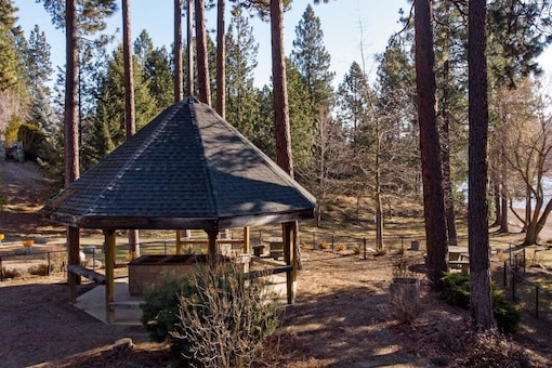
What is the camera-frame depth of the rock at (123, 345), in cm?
717.6
